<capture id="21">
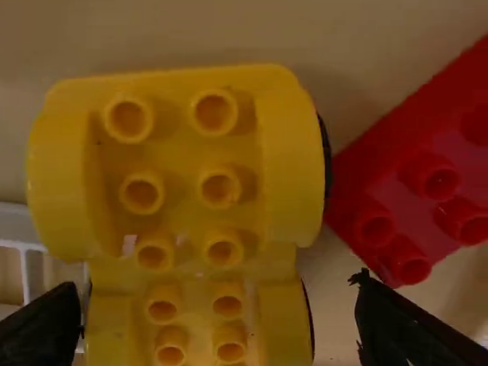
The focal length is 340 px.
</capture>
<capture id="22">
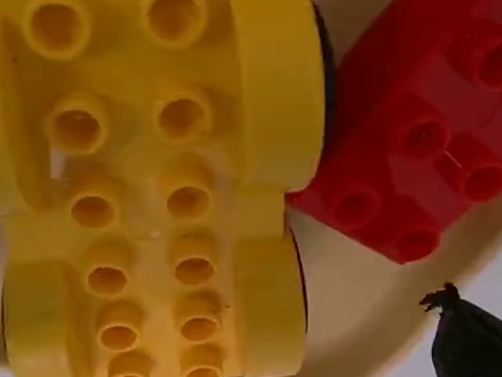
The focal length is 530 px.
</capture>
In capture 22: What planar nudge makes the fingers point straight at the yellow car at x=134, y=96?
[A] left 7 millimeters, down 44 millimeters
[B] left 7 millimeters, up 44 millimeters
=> B
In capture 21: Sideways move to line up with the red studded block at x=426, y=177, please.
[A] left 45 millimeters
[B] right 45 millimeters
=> B
